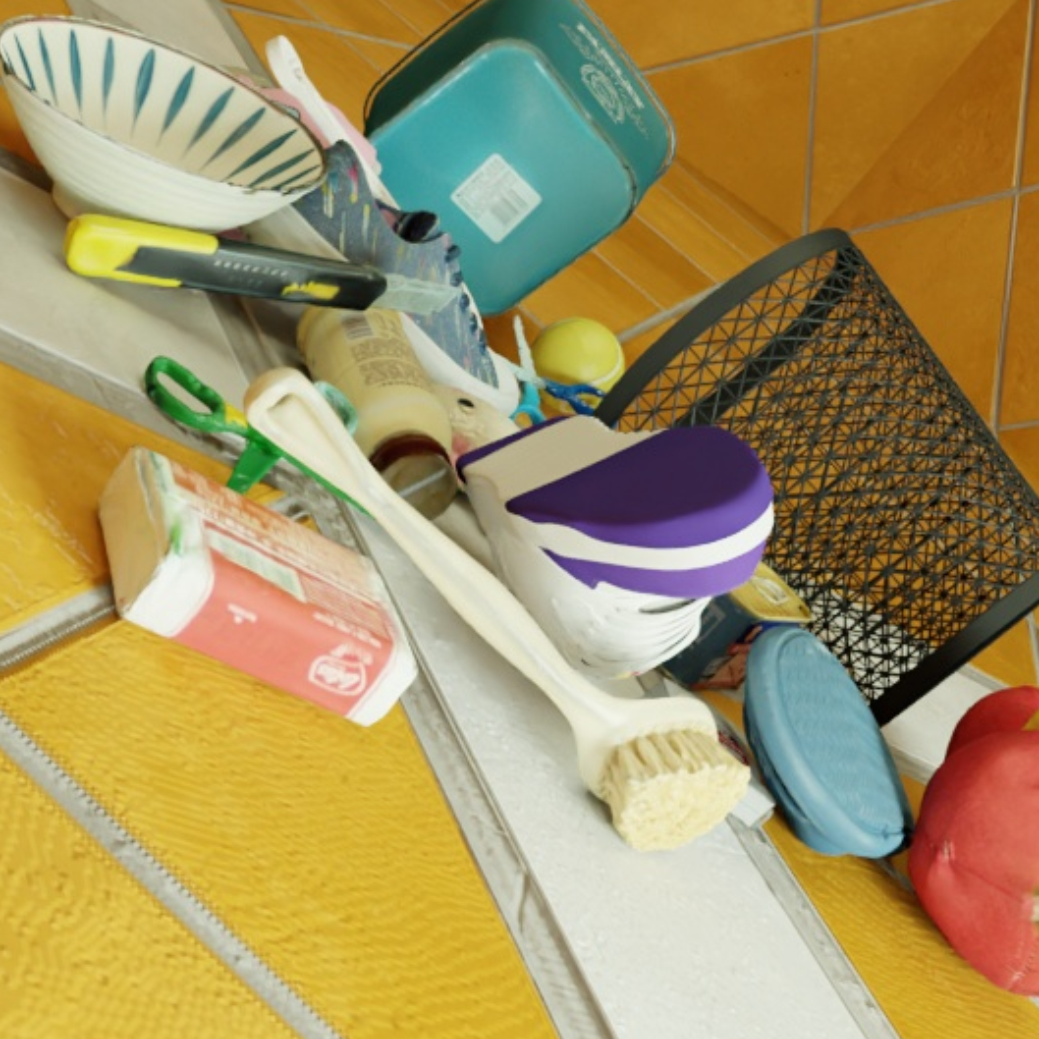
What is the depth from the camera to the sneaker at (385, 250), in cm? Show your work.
Edge pixels: (274, 212), (519, 401)
True span across the line of sight ≈ 17.4 cm
Apparent span = sqrt((519 - 274)^2 + (401 - 212)^2) = 309 px
Focal length ≈ 1800 px
Depth = focal length * true span / apparent span = 1800 * 17.4 / 309 = 101.4 cm
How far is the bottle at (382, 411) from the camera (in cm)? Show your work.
Edge pixels: (305, 309), (446, 510)
True span across the line of sight ≈ 12.1 cm
Apparent span = sqrt((446 - 305)^2 + (510 - 309)^2) = 246 px
Depth = focal length * true span / apparent span = 1800 * 12.1 / 246 = 88.5 cm
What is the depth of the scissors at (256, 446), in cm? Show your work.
Edge pixels: (141, 379), (353, 420)
True span across the line of sight ≈ 9.5 cm
Apparent span = sqrt((353 - 141)^2 + (420 - 379)^2) = 216 px
Depth = focal length * true span / apparent span = 1800 * 9.5 / 216 = 79.2 cm
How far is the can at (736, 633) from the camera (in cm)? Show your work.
Edge pixels: (679, 683), (789, 584)
True span across the line of sight ≈ 7.9 cm
Apparent span = sqrt((789 - 679)^2 + (683 - 584)^2) = 148 px
Depth = focal length * true span / apparent span = 1800 * 7.9 / 148 = 96.1 cm
